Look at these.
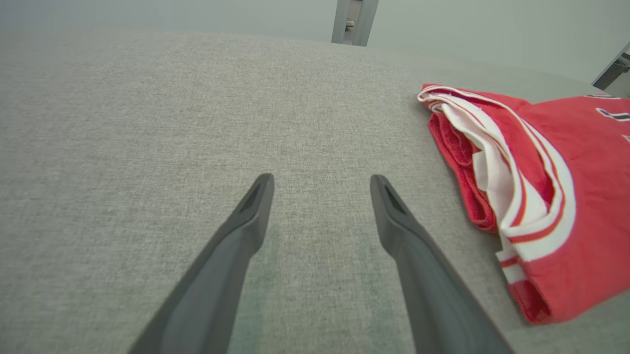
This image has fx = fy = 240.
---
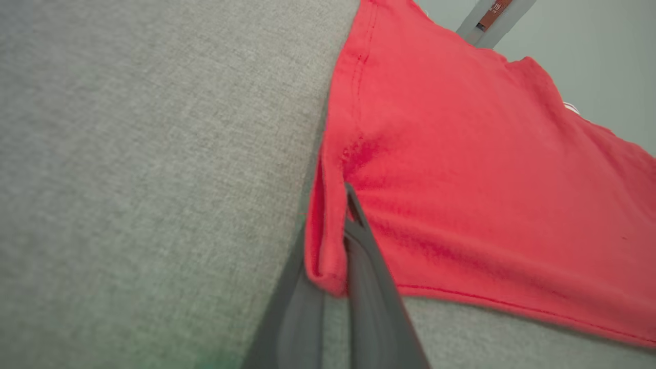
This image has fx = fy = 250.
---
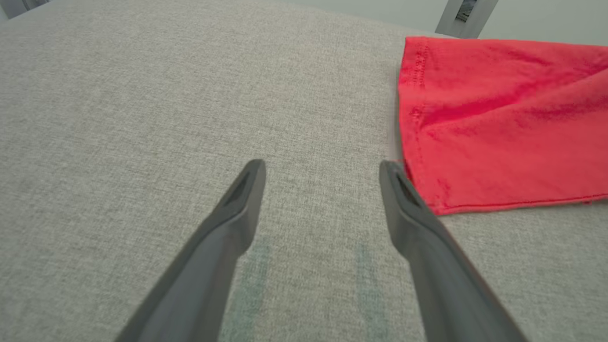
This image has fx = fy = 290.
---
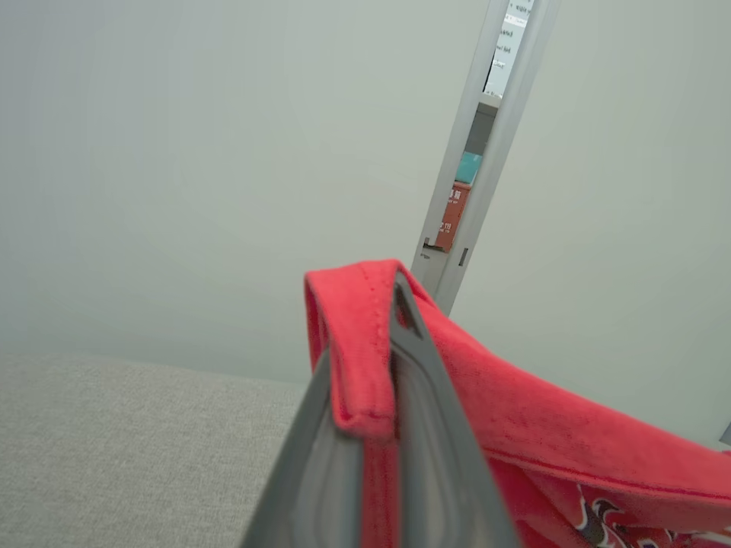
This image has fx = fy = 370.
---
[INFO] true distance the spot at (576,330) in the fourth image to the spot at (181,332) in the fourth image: 75.8 cm.
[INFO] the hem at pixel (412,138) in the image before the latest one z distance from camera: 18.1 cm.
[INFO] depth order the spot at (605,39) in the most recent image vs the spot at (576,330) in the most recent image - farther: The spot at (576,330) in the most recent image.
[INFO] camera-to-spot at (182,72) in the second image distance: 11.1 cm.
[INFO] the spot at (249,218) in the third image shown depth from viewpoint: 8.4 cm.
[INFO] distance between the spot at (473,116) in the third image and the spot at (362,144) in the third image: 9.2 cm.
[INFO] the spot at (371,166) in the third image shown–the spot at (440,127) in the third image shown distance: 6.7 cm.
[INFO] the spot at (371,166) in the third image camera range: 16.9 cm.
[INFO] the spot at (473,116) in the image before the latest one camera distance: 20.0 cm.
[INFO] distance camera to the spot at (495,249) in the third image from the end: 11.5 cm.
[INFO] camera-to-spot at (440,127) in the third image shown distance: 19.4 cm.
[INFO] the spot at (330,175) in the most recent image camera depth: 57.4 cm.
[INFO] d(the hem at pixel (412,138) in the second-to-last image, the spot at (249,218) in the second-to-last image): 13.4 cm.
